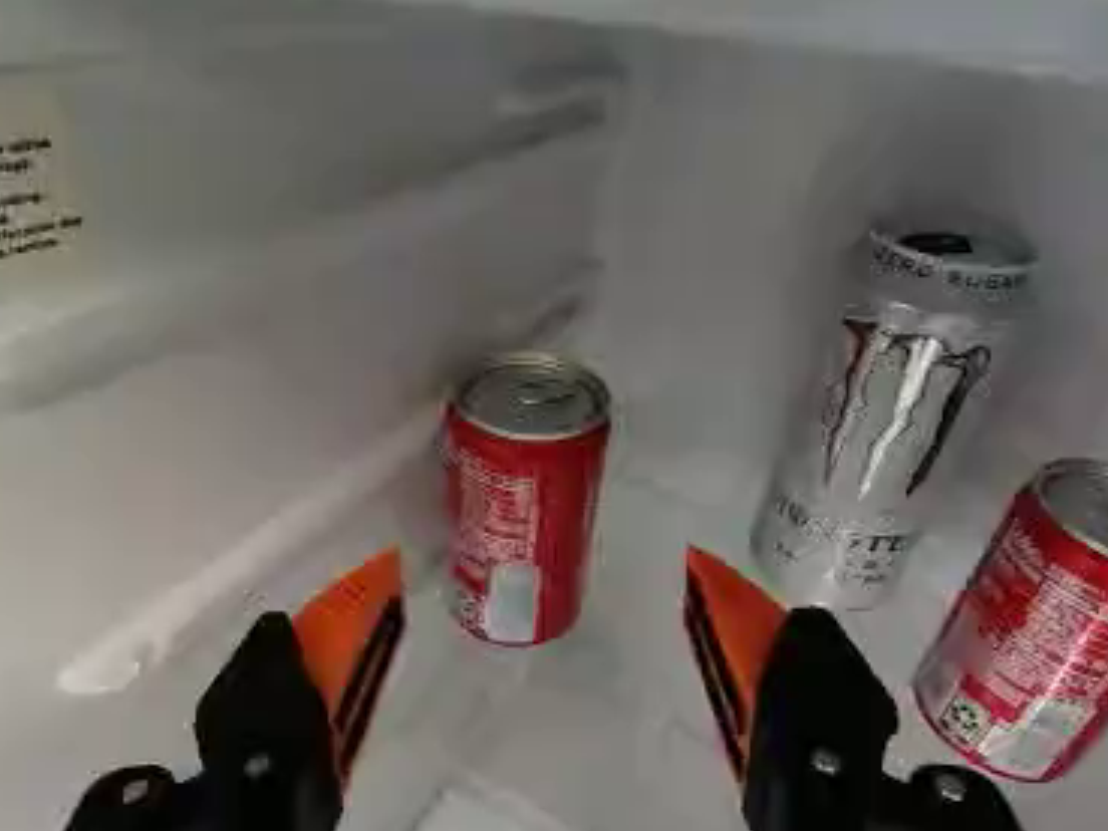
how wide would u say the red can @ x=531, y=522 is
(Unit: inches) around 2.1 inches
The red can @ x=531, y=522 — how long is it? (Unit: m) around 0.111 meters
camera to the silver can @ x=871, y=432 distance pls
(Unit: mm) around 256 millimeters
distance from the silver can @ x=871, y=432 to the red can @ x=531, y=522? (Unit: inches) around 4.9 inches
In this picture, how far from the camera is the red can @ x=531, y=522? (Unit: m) around 0.243 meters
